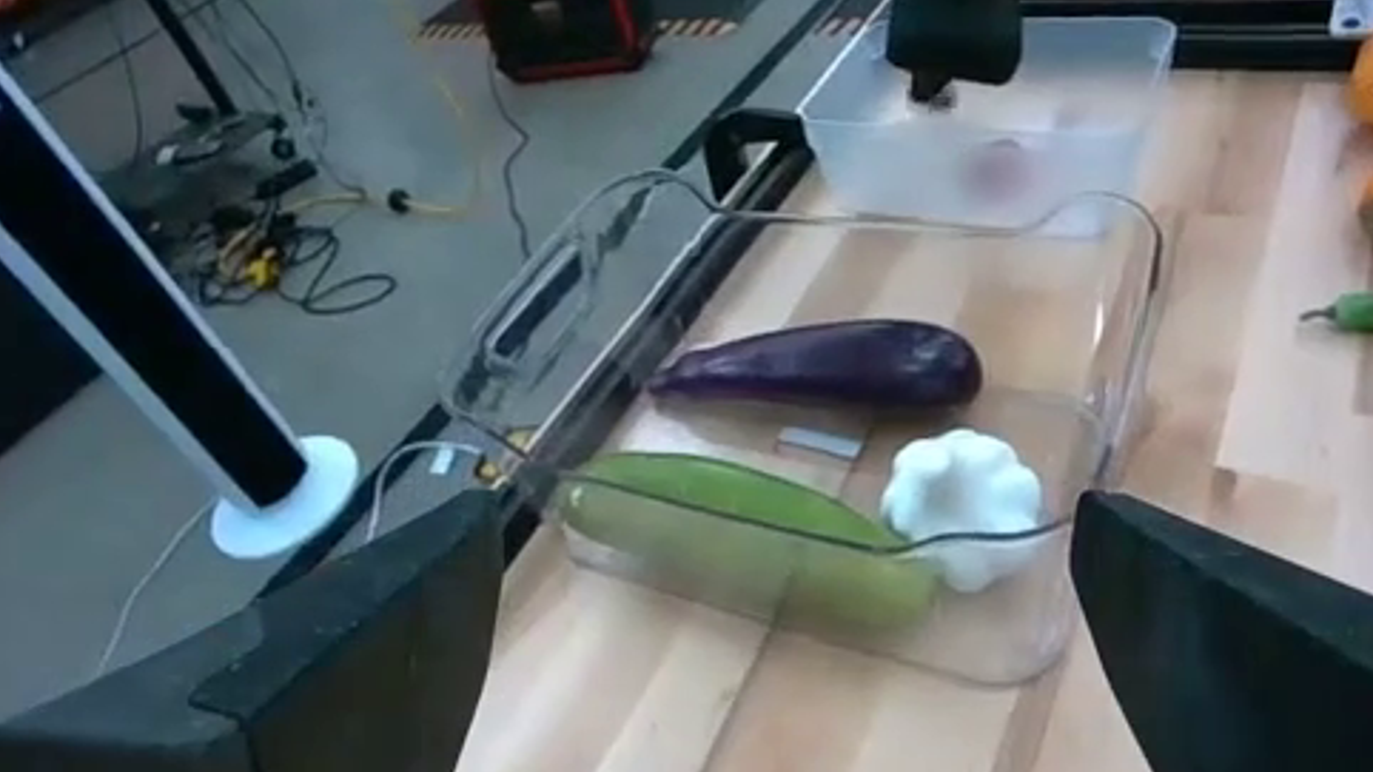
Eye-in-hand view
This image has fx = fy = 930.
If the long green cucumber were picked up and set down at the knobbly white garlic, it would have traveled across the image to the right.
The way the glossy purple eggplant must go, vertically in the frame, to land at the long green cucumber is down.
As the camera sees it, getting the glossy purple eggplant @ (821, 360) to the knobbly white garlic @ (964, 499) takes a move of 4.2cm to the right, 5.2cm down and 8.5cm back.
